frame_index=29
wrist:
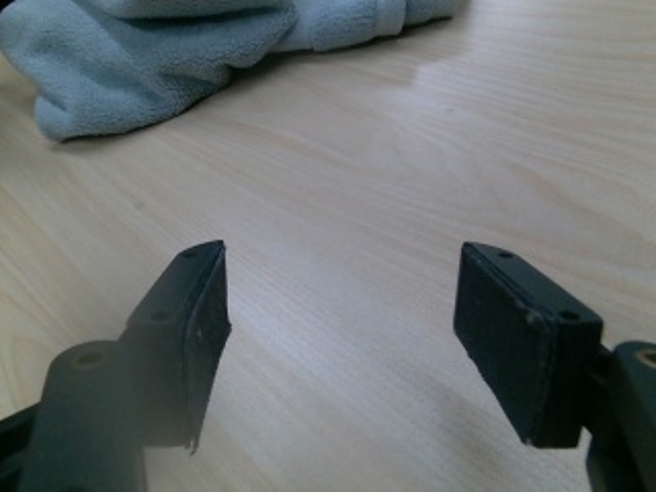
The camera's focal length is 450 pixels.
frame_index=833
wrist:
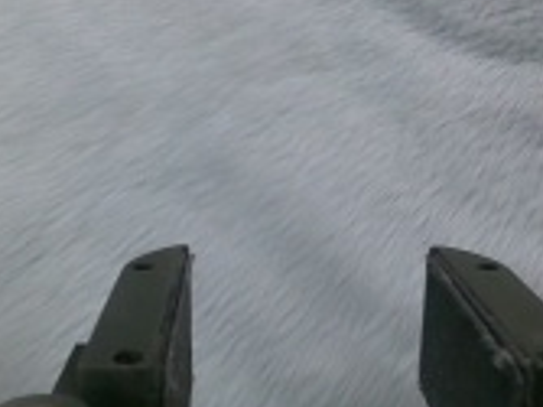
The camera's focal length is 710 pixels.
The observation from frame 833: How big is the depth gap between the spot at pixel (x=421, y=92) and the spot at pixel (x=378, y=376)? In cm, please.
4.1
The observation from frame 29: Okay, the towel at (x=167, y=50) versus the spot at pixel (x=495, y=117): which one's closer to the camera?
spot at pixel (x=495, y=117)
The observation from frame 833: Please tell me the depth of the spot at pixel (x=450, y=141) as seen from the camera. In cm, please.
17.6
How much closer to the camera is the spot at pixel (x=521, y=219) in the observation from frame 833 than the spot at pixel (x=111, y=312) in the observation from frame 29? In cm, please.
2.7
